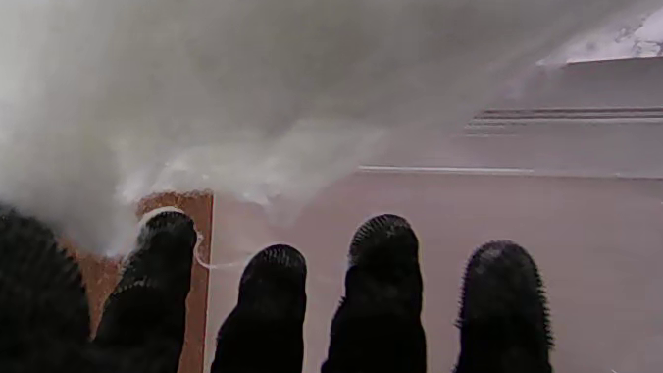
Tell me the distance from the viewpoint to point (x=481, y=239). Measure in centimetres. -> It's roughly 48.3 centimetres from the lens.
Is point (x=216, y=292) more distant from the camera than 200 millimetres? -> yes
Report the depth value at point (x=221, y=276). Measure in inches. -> 18.6 inches from the camera.
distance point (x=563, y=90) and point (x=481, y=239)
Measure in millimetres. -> 144 millimetres
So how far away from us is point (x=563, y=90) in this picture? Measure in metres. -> Point (x=563, y=90) sits about 0.492 metres away.
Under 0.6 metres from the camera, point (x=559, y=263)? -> yes
